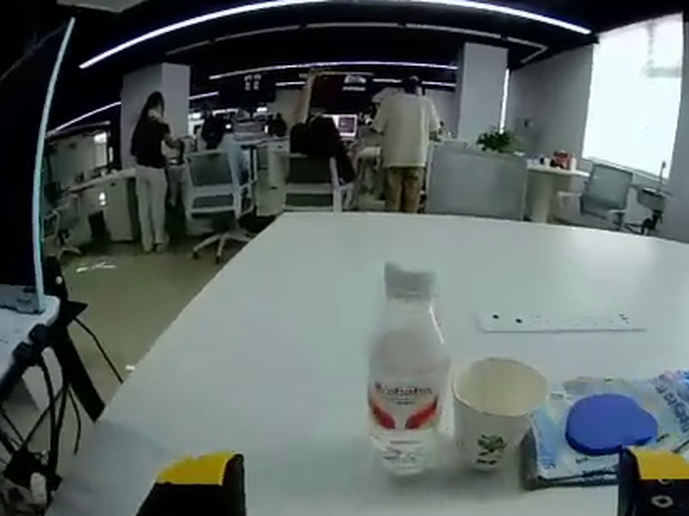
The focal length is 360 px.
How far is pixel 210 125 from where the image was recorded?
2.70 metres

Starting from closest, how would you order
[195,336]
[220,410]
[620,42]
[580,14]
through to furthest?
[220,410]
[195,336]
[620,42]
[580,14]

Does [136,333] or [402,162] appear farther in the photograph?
[402,162]

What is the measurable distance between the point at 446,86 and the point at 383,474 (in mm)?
6223

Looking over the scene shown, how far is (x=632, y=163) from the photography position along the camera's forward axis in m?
2.66

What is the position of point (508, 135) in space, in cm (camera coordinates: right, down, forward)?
(161.5, -132.5, 324.9)

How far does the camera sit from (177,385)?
0.36 metres

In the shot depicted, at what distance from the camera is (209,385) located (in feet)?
1.19

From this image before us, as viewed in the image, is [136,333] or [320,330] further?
[136,333]

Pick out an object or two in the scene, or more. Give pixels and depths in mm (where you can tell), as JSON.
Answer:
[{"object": "blue packs", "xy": [624, 421], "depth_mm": 237}, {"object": "bottle", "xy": [407, 373], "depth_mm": 203}, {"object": "white power strip", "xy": [558, 320], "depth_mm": 446}, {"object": "cup", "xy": [498, 410]}]

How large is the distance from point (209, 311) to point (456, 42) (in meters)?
6.14

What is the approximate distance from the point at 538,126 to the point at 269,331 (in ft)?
19.30

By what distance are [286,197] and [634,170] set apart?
332.0 centimetres

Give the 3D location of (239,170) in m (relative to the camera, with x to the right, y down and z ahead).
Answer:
(-0.879, -0.713, 2.764)

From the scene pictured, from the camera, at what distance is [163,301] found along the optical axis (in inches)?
91.04

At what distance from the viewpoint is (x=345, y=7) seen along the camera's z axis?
4081mm

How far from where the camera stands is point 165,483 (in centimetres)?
8.0

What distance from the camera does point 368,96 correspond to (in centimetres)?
318.6
